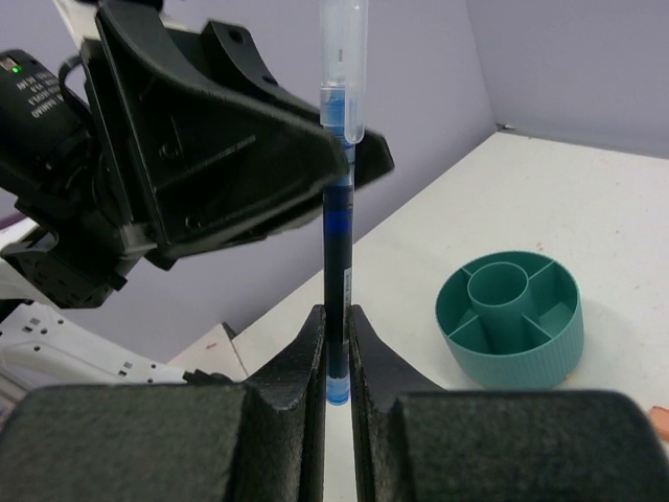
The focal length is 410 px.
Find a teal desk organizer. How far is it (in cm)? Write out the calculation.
Position in the image: (509, 316)
Edge pixels: (437, 320), (582, 320)
Size in pixels = 582 - 437 = 145 px
Real size: about 14.6 cm
Distance = focal length * real size / size in pixels = 410 * 14.6 / 145 = 41.3 cm
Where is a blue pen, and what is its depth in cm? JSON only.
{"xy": [342, 16], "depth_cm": 10.3}
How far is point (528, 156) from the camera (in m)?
0.78
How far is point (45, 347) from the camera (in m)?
0.42
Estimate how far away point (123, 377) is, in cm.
44.3
